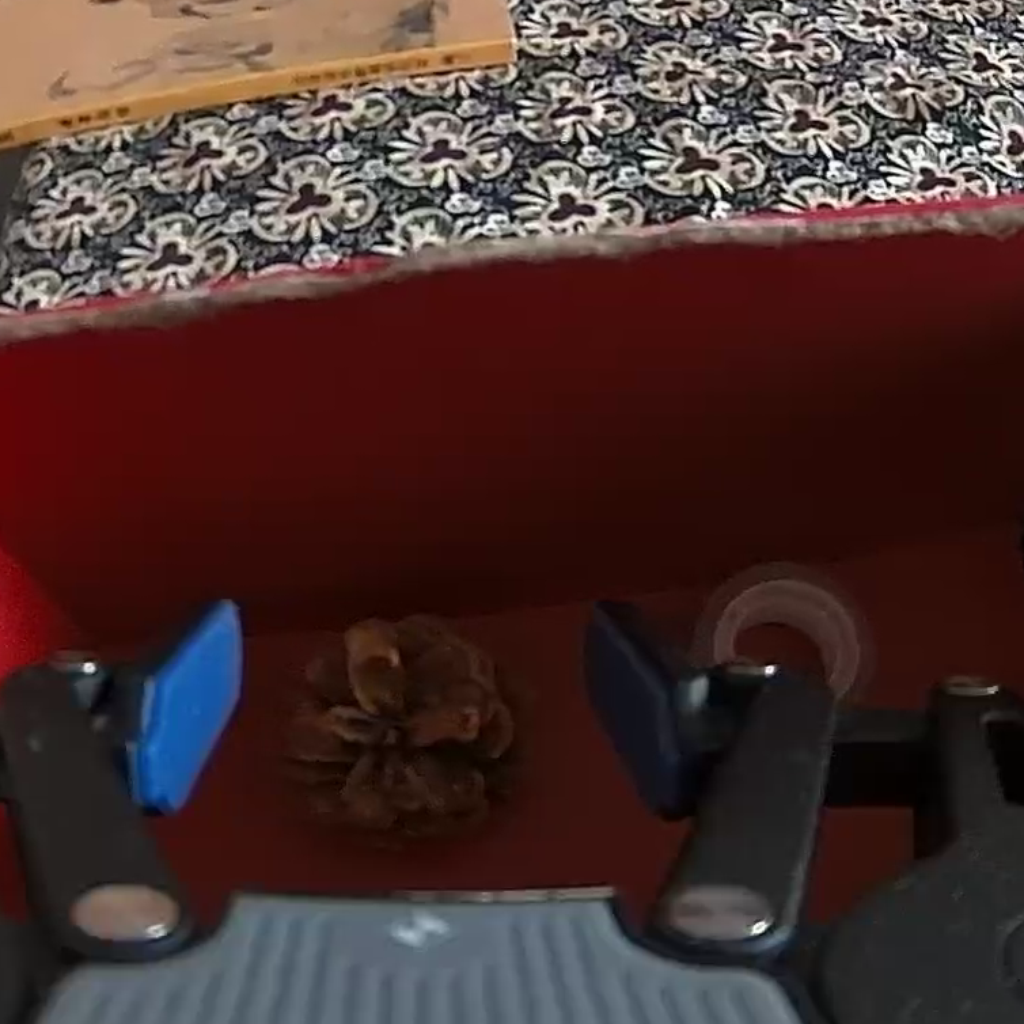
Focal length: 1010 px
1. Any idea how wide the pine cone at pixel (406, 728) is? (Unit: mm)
44
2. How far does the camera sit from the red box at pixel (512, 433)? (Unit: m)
0.173
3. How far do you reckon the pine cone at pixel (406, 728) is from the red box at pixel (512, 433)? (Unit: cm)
6.2
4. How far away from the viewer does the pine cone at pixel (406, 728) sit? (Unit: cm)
18.6
